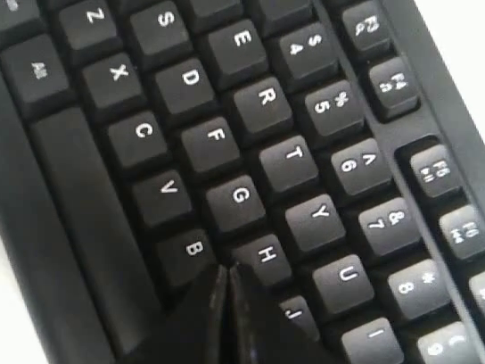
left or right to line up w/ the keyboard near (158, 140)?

left

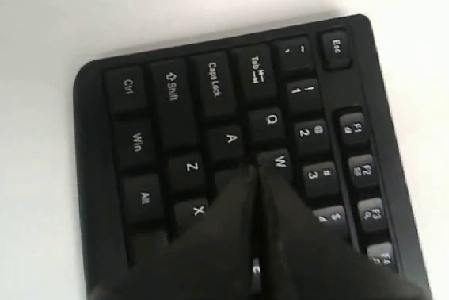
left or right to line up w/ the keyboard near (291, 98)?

right

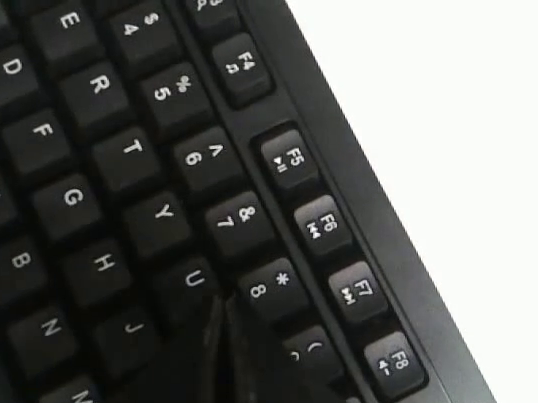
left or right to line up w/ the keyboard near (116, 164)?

left

